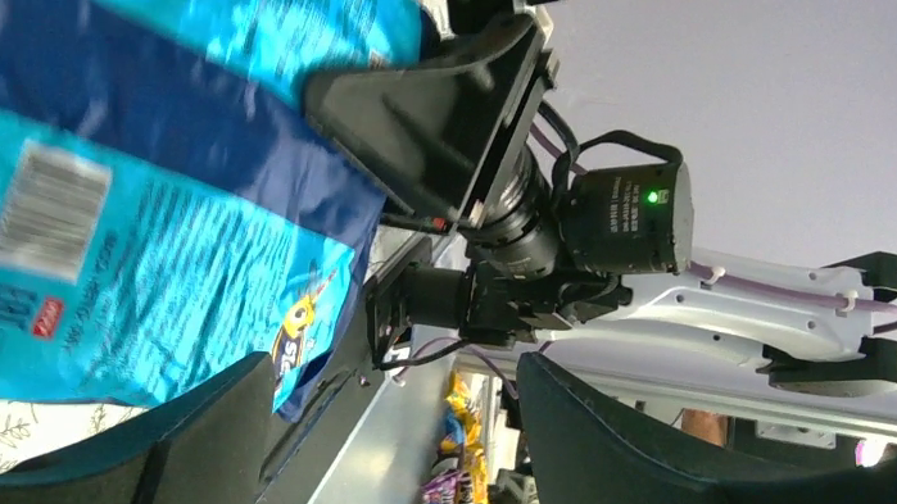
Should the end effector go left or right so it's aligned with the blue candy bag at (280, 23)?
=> Left
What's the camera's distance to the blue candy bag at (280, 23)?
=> Approximately 17.4 cm
